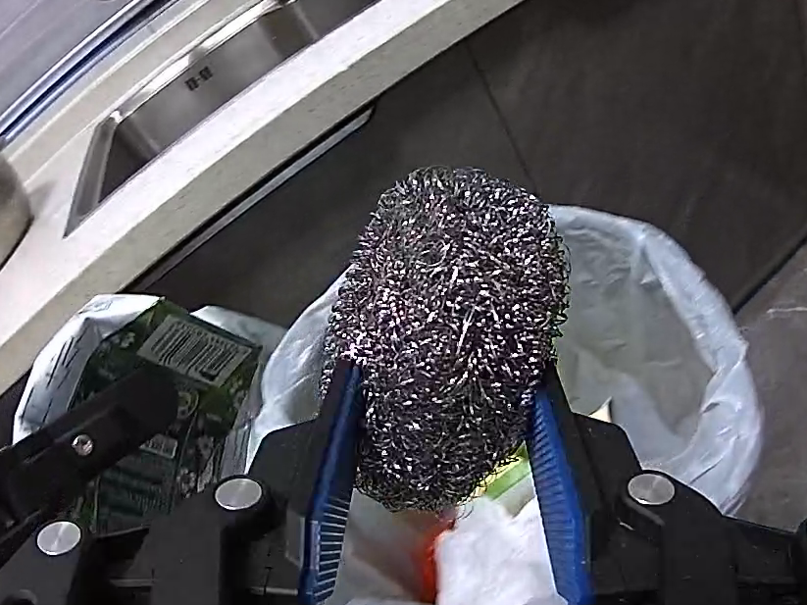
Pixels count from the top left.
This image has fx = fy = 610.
[INFO] the white plastic bag seen at column 654, row 340 observed depth: 34.4 cm
[INFO] the steel wool scrubber seen at column 452, row 301 real-world length: 7.4 cm
[INFO] the steel wool scrubber seen at column 452, row 301 distance to camera: 11.4 cm
[INFO] point-to-point distance the white plastic bag seen at column 654, row 340–the steel wool scrubber seen at column 452, row 301: 26.7 cm
